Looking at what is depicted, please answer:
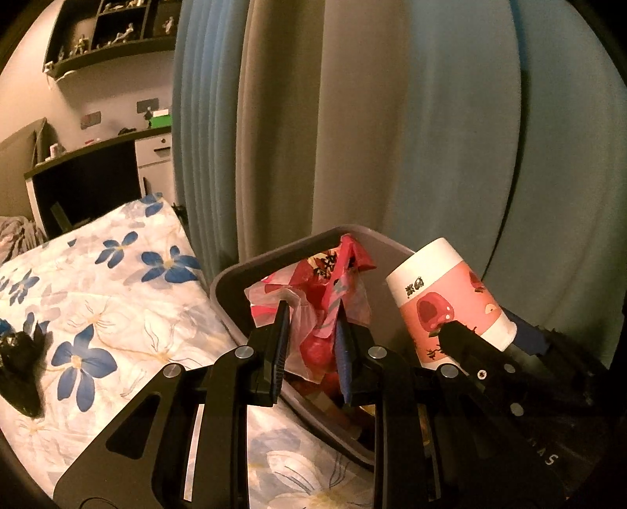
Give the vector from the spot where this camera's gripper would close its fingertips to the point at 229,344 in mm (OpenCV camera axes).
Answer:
(-73, 51, 65)

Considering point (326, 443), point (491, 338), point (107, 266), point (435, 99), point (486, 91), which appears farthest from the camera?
point (107, 266)

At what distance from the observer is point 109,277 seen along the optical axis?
245mm

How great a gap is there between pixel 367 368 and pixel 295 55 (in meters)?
0.388

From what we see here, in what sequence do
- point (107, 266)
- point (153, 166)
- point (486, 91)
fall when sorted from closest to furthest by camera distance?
point (486, 91), point (107, 266), point (153, 166)

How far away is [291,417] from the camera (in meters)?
0.141

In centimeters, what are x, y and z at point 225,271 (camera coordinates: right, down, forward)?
(-8.1, 2.1, 21.9)

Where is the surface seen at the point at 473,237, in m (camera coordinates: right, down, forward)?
(0.185, -0.014, 0.226)

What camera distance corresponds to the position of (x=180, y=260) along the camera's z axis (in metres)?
0.299

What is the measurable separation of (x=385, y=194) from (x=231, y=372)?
30.8 cm

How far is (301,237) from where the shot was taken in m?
0.422

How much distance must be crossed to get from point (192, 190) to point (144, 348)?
0.749m

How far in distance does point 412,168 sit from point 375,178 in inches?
2.13

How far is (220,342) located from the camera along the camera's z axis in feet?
0.641

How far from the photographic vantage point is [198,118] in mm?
569

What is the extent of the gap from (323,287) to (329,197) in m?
0.230

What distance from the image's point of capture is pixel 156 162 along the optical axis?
100.6cm

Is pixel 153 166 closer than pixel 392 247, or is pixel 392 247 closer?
pixel 392 247

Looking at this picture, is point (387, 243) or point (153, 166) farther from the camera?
point (153, 166)

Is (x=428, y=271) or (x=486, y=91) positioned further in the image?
(x=486, y=91)

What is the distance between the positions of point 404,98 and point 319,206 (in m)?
0.199

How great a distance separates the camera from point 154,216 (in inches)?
15.11

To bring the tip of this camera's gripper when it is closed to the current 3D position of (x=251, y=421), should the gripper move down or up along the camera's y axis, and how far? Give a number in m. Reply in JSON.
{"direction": "down", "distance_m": 0.092}

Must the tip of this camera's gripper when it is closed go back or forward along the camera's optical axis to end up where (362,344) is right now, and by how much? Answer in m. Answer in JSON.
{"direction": "back", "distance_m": 0.047}

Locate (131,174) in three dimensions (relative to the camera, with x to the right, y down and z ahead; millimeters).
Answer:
(-971, -412, 981)

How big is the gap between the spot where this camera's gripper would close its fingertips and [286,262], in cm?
14.6

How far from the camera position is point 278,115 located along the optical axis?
31.7 cm
